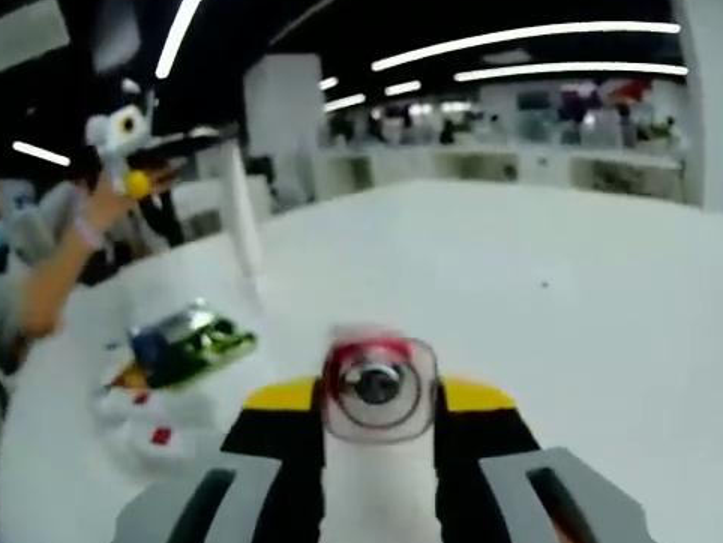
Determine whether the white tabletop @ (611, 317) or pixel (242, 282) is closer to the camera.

The white tabletop @ (611, 317).

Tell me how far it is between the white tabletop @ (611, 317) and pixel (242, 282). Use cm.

46.3 cm.

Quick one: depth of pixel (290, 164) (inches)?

174.5 in.

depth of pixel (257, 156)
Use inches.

172.4 in.

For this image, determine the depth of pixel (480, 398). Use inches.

3.5 in.

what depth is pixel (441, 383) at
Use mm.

102 mm.

